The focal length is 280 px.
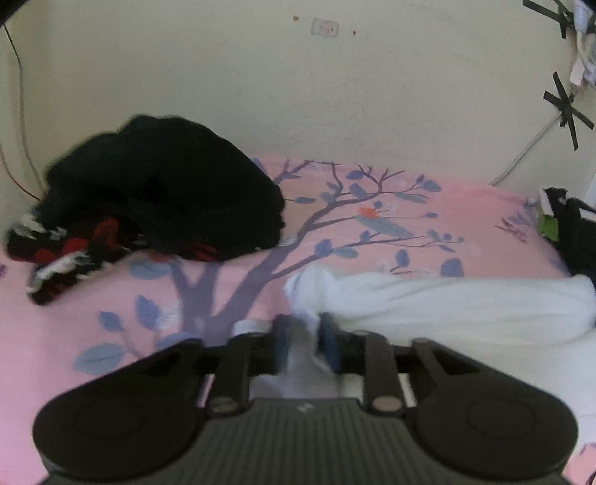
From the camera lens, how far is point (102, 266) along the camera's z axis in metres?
0.201

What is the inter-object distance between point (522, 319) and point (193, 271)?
26.7 centimetres

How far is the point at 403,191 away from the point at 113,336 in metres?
0.412

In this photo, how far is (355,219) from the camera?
1.028 ft

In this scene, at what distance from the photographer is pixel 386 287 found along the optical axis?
17.7 cm

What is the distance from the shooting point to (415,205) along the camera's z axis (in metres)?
0.371

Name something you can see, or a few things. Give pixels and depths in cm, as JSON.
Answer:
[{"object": "wall", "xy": [298, 93], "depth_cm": 34.8}, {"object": "pink tree-print bed sheet", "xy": [112, 299], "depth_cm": 18.1}]

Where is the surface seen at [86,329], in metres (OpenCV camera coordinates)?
(-0.165, 0.055, 0.155)

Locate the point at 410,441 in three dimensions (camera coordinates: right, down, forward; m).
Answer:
(0.021, 0.038, 0.045)

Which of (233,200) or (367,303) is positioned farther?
(233,200)

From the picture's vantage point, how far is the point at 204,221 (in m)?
0.213

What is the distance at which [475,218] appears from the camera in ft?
1.232

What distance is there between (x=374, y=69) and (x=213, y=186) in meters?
0.294

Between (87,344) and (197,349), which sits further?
(87,344)

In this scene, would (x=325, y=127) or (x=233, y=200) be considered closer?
(x=233, y=200)

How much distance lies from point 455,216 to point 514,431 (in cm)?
38.2

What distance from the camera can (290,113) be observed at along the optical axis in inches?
14.47

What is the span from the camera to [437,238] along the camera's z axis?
12.11 inches
